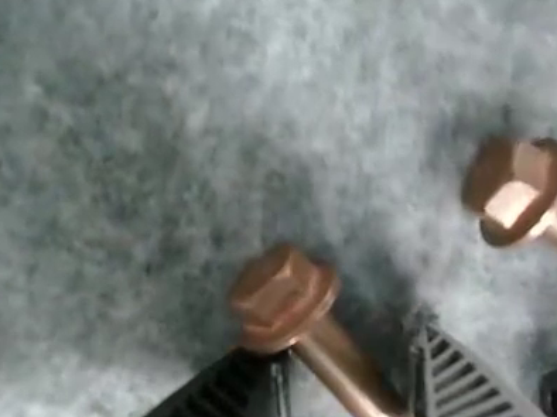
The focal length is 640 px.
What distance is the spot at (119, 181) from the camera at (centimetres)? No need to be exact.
Approximately 11 centimetres.

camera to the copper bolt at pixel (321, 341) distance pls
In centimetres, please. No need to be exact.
11 centimetres or so.

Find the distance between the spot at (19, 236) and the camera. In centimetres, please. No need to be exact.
Looks like 11 centimetres.

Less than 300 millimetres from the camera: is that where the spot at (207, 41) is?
Yes

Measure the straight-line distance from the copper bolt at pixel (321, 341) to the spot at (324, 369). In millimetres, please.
5 millimetres or so.

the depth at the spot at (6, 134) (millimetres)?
Looks like 106 millimetres.

